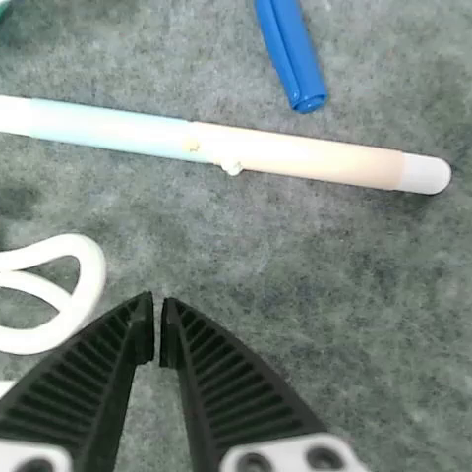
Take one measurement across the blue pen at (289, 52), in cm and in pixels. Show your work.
Real span ≈ 1.3 cm
Edge pixels: (271, 59), (312, 46)
Span in the image = √((312 − 271)² + (59 − 46)²) = 43 px
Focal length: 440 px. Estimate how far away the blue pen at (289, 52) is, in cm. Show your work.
Depth = focal length × real span / span in the image = 440 × 1.3 / 43 = 13.3 cm
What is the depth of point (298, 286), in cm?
14.3
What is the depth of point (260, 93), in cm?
14.5
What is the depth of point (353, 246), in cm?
14.3
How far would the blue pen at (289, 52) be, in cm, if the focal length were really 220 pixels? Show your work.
Depth = focal length × real span / span in the image = 220 × 1.3 / 43 = 6.7 cm
